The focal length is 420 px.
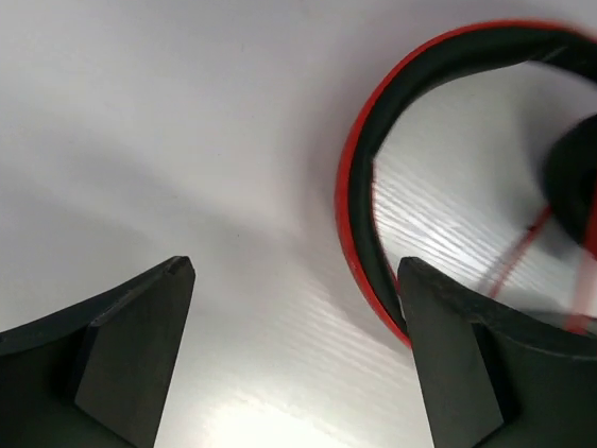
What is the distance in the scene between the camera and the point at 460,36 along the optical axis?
0.197 meters

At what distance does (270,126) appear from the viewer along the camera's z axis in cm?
22.3

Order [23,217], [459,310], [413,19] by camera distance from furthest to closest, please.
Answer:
1. [413,19]
2. [23,217]
3. [459,310]

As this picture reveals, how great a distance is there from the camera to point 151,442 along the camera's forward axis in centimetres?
11.6

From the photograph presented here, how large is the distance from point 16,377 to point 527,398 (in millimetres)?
78

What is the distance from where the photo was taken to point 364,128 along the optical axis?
196 millimetres

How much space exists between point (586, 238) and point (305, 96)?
16.7 centimetres

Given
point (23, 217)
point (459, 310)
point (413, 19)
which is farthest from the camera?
point (413, 19)

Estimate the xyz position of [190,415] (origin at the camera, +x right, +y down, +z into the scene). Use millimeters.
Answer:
(-58, 103, 225)

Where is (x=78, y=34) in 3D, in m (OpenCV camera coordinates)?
(-0.111, -0.096, 0.209)

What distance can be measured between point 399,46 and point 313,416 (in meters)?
0.214

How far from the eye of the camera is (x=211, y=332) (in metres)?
0.224

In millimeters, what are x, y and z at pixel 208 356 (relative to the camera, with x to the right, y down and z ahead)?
(-48, 71, 224)

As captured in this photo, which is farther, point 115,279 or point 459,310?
point 115,279

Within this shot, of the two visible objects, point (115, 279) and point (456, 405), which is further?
point (115, 279)

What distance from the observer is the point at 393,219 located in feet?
0.768

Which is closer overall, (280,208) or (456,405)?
(456,405)

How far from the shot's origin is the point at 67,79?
0.210m

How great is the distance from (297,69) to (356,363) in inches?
6.55

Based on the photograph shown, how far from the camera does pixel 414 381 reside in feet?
0.787

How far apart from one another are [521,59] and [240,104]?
0.493 feet

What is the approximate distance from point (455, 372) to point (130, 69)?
20.5cm

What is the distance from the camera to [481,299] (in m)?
0.100
